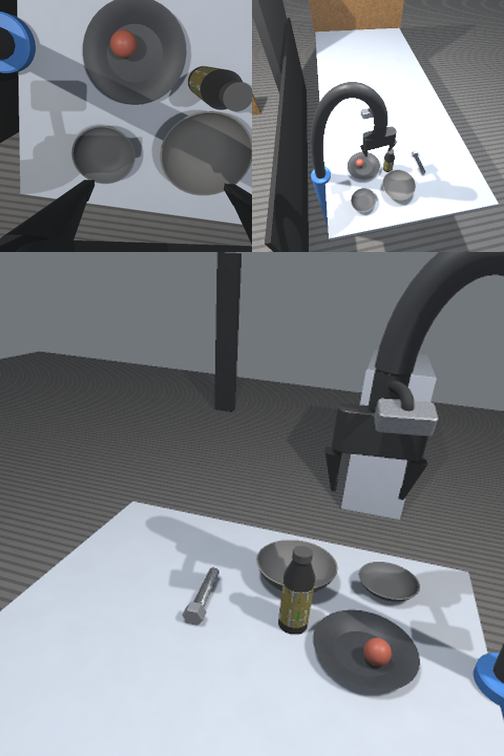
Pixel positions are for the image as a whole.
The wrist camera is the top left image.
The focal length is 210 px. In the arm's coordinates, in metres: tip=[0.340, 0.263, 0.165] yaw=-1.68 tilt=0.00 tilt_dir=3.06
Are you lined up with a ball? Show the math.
Ball: at (123, 43)
Going straight down, the gripper lands at: (152, 108)
Gap right in the image ≈ -0.043 m
Gap up in the image ≈ 0.103 m
Image right, in the arm's axes = (cos(yaw), sin(yaw)) = (cos(-1.68), sin(-1.68)) = (-0.109, -0.994)
Image up, in the arm's axes = (-sin(yaw), cos(yaw)) = (0.994, -0.109)
Move = gap right × image right + gap up × image up = -0.043 × (-0.109, -0.994) + 0.103 × (0.994, -0.109) = (0.107, 0.032) m
Target = tip + move = (0.340, 0.263) + (0.107, 0.032) = (0.447, 0.295) m
Length of the move = √(0.107² + 0.032²) = 0.112 m
Lined up (within 0.02 m)? 0.112 ≥ 0.02, so no
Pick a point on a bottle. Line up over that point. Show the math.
Bottle: at (220, 88)
Going straight down, the gripper lands at: (152, 108)
Gap right in the image ≈ 0.070 m
Gap up in the image ≈ 0.054 m
Image right, in the arm's axes = (cos(yaw), sin(yaw)) = (cos(-1.68), sin(-1.68)) = (-0.109, -0.994)
Image up, in the arm's axes = (-sin(yaw), cos(yaw)) = (0.994, -0.109)
Move = gap right × image right + gap up × image up = 0.070 × (-0.109, -0.994) + 0.054 × (0.994, -0.109) = (0.046, -0.075) m
Target = tip + move = (0.340, 0.263) + (0.046, -0.075) = (0.386, 0.188) m
Length of the move = √(0.046² + (-0.075)²) = 0.088 m
Lined up before the move (within 0.02 m)? 0.088 ≥ 0.02, so no
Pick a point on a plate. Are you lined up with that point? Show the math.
Plate: at (150, 55)
Going straight down, the gripper lands at: (152, 108)
Gap right in the image ≈ -0.006 m
Gap up in the image ≈ 0.087 m
Image right, in the arm's axes = (cos(yaw), sin(yaw)) = (cos(-1.68), sin(-1.68)) = (-0.109, -0.994)
Image up, in the arm's axes = (-sin(yaw), cos(yaw)) = (0.994, -0.109)
Move = gap right × image right + gap up × image up = -0.006 × (-0.109, -0.994) + 0.087 × (0.994, -0.109) = (0.087, -0.004) m
Target = tip + move = (0.340, 0.263) + (0.087, -0.004) = (0.427, 0.259) m
Length of the move = √(0.087² + (-0.004)²) = 0.087 m
Lined up (within 0.02 m)? 0.087 ≥ 0.02, so no
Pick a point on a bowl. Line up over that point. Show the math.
Bowl: at (103, 154)
Going straight down, the gripper lands at: (152, 108)
Gap right in the image ≈ -0.086 m
Gap up in the image ≈ -0.087 m
Image right, in the arm's axes = (cos(yaw), sin(yaw)) = (cos(-1.68), sin(-1.68)) = (-0.109, -0.994)
Image up, in the arm's axes = (-sin(yaw), cos(yaw)) = (0.994, -0.109)
Move = gap right × image right + gap up × image up = -0.086 × (-0.109, -0.994) + (-0.087) × (0.994, -0.109) = (-0.077, 0.095) m
Target = tip + move = (0.340, 0.263) + (-0.077, 0.095) = (0.263, 0.358) m
Length of the move = √((-0.077)² + 0.095²) = 0.122 m
Lined up before the move (within 0.02 m)? 0.122 ≥ 0.02, so no
